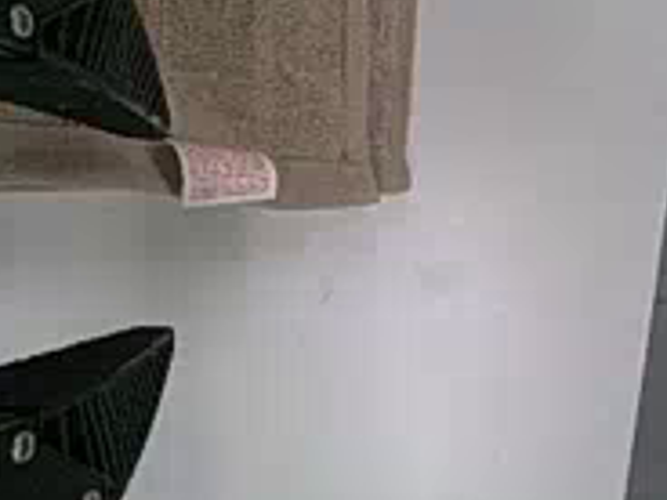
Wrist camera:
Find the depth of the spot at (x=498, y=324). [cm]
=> Roughly 30.1 cm from the viewpoint.
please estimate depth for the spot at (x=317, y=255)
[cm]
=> That's 26.6 cm.
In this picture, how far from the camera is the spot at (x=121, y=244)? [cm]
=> It's 24.0 cm away.
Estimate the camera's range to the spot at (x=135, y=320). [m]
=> Roughly 0.245 m.
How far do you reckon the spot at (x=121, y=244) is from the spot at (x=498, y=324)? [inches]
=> Straight line: 5.6 in.
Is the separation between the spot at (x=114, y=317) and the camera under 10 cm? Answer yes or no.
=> no
